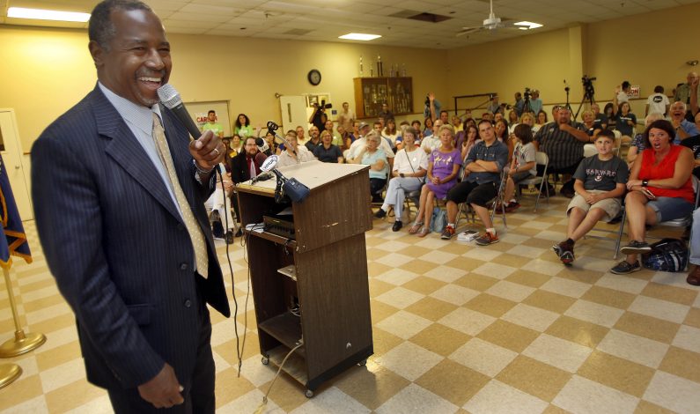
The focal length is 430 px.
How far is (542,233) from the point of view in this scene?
457cm

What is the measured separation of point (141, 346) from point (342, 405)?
1.41 m

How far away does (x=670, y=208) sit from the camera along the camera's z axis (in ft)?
11.2

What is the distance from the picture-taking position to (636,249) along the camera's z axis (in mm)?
3346

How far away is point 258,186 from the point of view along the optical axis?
2180 mm

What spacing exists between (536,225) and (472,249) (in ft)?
3.67

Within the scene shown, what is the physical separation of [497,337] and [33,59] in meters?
8.28

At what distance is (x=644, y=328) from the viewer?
2588 millimetres

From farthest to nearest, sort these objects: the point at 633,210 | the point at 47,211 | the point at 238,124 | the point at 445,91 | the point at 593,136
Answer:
the point at 445,91, the point at 238,124, the point at 593,136, the point at 633,210, the point at 47,211

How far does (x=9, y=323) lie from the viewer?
343cm

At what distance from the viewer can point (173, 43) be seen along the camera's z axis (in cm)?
823

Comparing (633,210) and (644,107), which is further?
(644,107)

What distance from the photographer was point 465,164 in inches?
194

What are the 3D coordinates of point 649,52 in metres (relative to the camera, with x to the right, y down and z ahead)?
(7.37, -3.80, 10.48)

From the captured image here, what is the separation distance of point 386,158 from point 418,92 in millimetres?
8227

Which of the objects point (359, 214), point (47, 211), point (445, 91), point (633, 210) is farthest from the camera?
point (445, 91)

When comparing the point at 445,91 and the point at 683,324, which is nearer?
the point at 683,324

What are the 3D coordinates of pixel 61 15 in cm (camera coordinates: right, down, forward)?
(-443, -294, 653)

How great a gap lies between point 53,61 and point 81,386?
6.89m

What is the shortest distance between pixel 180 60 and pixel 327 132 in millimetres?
4168

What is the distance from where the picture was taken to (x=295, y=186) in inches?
72.6

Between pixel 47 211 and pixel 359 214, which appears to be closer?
pixel 47 211

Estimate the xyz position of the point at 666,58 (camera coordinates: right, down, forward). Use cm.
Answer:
(765, -358, 1027)
